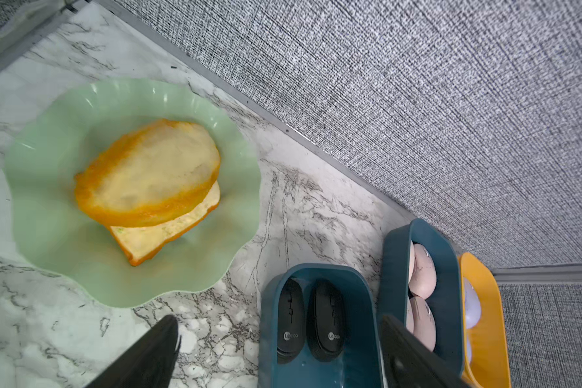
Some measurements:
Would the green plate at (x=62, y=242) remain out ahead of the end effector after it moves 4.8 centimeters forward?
yes
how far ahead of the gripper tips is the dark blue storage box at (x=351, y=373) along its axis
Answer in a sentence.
The approach depth from the fingertips to the dark blue storage box at (x=351, y=373) is about 11.0 centimeters.
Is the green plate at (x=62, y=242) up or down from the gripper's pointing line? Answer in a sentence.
In the gripper frame, the vertical direction toward the green plate at (x=62, y=242) is down.
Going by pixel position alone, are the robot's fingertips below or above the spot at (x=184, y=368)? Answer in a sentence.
The robot's fingertips appear above the spot at (x=184, y=368) in the image.
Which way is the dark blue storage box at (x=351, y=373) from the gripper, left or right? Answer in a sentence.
The lateral correction needed for the dark blue storage box at (x=351, y=373) is to the right.
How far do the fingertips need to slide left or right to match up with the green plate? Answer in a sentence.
The lateral offset of the green plate from the gripper fingertips is 18.2 centimeters to the left.
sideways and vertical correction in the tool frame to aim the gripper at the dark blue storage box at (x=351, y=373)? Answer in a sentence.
The alignment correction needed for the dark blue storage box at (x=351, y=373) in the gripper's frame is 10.9 centimeters to the right and 25.4 centimeters down.
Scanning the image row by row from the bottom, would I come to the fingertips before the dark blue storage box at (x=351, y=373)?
No.
